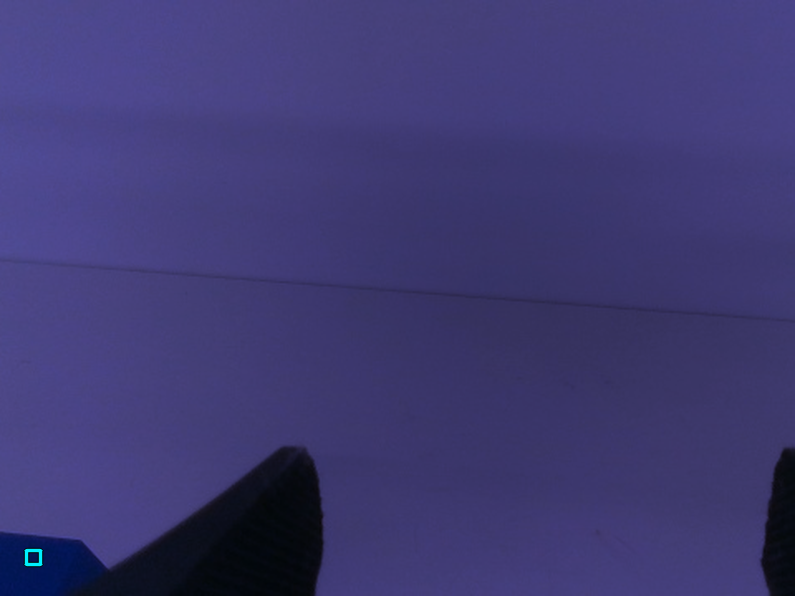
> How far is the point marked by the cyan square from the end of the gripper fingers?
about 346 mm
